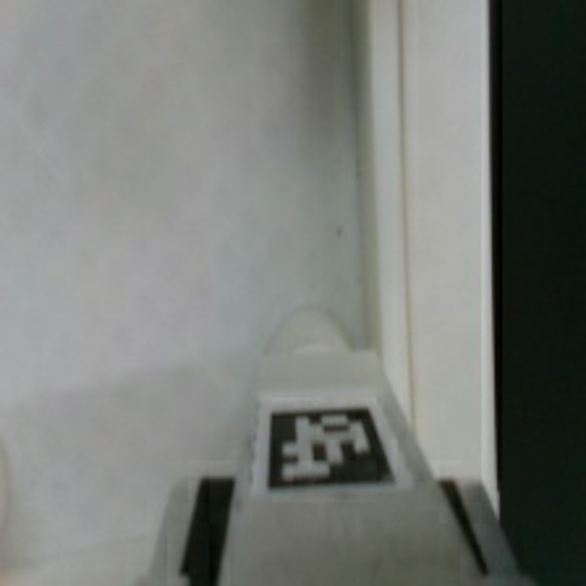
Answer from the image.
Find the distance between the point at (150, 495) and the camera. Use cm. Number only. 13.3
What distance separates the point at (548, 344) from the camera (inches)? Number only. 5.2
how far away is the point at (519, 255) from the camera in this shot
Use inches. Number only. 5.1
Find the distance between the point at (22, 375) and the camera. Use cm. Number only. 12.9
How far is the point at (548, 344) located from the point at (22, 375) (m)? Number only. 0.166
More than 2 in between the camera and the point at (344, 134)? Yep
